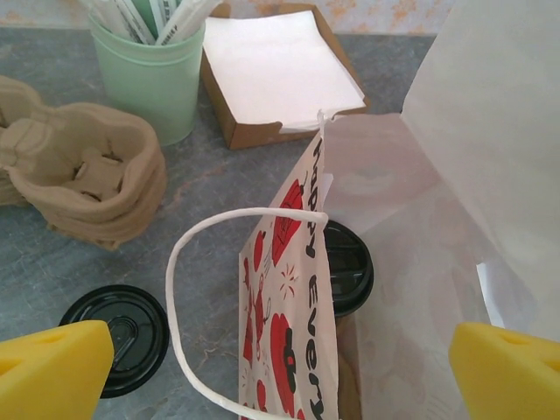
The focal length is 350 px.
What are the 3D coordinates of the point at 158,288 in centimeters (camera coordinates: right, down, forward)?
(-12.6, 8.3, 36.9)

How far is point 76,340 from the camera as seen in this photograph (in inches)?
3.11

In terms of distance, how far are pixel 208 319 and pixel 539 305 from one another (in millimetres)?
292

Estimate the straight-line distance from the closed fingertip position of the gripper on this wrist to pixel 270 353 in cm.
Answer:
13.9

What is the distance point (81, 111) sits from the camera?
1.016 feet

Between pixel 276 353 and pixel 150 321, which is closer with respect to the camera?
pixel 276 353

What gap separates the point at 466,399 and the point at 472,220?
0.163m

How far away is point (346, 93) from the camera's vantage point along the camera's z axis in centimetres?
49.8

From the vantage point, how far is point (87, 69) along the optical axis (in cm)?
45.3

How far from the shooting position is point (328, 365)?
5.23 inches

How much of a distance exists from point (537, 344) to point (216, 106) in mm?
440

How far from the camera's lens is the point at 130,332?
12.00 inches

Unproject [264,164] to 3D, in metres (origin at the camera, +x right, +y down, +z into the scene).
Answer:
(-0.015, -0.062, 0.469)

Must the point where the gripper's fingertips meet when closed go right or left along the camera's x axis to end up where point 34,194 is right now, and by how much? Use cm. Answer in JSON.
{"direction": "left", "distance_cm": 19.1}

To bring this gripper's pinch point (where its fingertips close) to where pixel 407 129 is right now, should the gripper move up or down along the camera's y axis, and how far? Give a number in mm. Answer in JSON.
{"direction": "up", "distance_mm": 83}

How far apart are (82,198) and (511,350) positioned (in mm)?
292

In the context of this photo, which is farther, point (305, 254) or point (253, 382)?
point (253, 382)

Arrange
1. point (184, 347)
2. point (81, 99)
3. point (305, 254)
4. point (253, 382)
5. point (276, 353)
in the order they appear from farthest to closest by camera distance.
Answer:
point (81, 99)
point (184, 347)
point (253, 382)
point (276, 353)
point (305, 254)

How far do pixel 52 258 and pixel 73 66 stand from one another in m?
0.262

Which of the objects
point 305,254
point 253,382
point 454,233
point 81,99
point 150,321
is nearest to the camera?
point 305,254

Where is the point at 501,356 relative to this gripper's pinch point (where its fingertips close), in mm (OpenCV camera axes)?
(48, -3, -20)

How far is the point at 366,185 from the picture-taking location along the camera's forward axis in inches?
9.88

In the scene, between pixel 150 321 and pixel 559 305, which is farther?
pixel 150 321

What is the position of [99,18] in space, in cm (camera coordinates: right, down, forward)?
(-14.5, -15.8, 28.0)

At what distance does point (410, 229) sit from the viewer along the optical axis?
27.6cm

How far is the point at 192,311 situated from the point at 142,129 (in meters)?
0.194

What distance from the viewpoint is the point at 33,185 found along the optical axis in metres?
0.273
